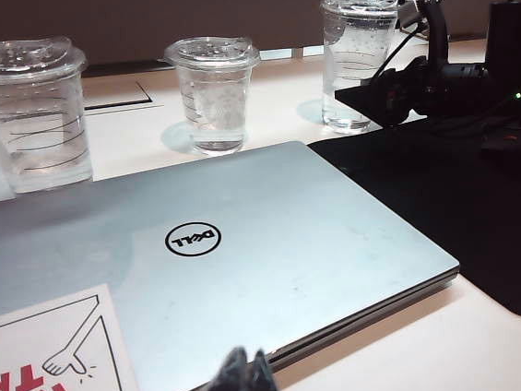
### hey which is nearer the gripper tips, the cup at pixel <213, 65> or the laptop at pixel <256, 249>?
The laptop

